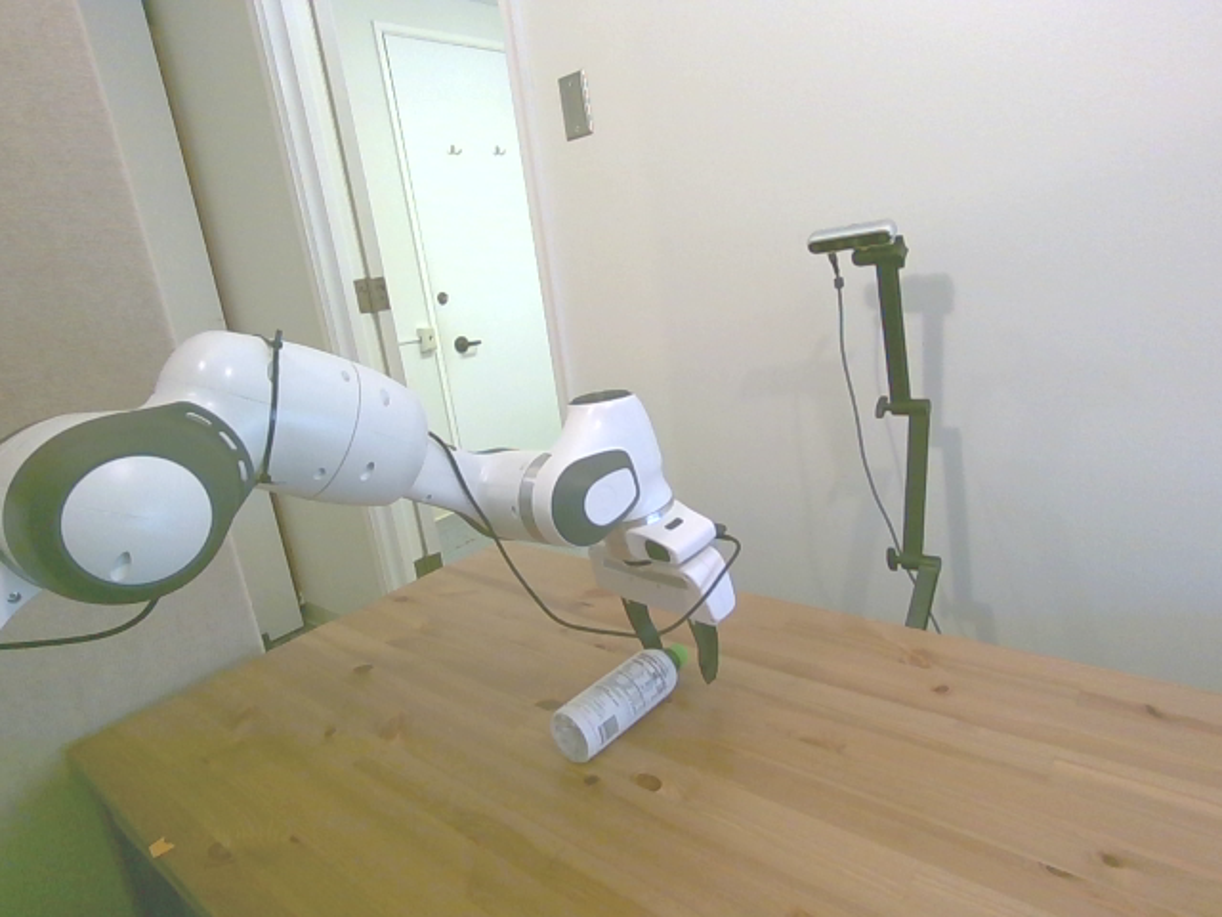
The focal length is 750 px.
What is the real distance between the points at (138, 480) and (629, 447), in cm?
45.1
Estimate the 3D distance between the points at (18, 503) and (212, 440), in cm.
9.7
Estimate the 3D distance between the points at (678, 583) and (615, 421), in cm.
18.9
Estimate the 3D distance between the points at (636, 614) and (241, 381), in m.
0.548
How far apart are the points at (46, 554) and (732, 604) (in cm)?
58.5
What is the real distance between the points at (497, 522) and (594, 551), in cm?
17.0
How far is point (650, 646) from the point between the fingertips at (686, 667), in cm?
5.0
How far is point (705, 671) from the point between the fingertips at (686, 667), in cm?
5.2
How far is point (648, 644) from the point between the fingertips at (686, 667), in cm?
5.3
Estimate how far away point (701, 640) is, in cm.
82.0
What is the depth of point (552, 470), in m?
0.705
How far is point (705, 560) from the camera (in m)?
0.768
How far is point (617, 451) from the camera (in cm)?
73.6
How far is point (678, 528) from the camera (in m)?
0.777
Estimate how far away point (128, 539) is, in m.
0.387
